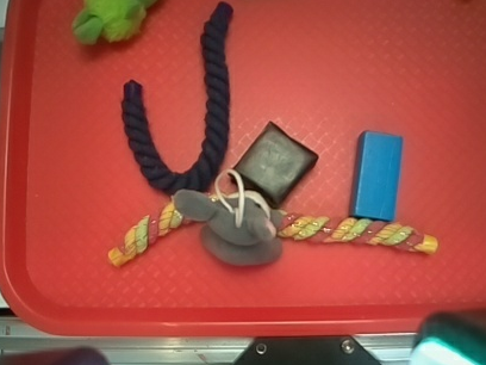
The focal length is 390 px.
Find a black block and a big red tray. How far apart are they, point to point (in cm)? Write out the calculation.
Black block: at (274, 159), depth: about 26.3 cm
Big red tray: at (43, 286), depth: about 28.2 cm
Difference in the image plane: about 19.1 cm
Depth difference = 28.2 - 26.3 = 1.9 cm
Straight-line distance = sqrt(difference in the image plane^2 + depth difference^2) = sqrt(19.1^2 + 1.9^2) = 19.2 cm
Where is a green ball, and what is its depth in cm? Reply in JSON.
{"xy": [116, 2], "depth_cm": 26.4}
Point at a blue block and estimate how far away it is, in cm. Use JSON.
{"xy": [377, 173], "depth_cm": 27.1}
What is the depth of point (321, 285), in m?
0.284
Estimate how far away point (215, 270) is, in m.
0.283
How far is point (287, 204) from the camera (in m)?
0.285
